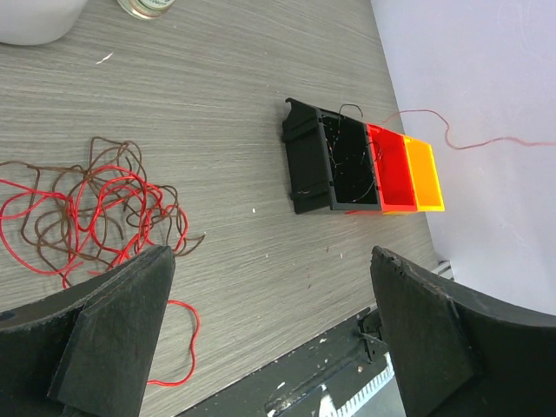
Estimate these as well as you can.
Comparing the spot at <30, 250> with the spot at <143, 234>, the object at greater depth is the spot at <143, 234>.
The estimated depth of the spot at <317, 309> from the camera is 19 inches.
In the depth comparison of the spot at <229, 327> and the spot at <138, 274>, the closer one is the spot at <138, 274>.
Along the camera's viewing axis, the spot at <479, 340> is 3 inches out.
The spot at <502, 22> appears at a camera distance of 27 inches.
Measured in 3D, the distance from the spot at <30, 250> to the spot at <502, 22> is 35 inches.
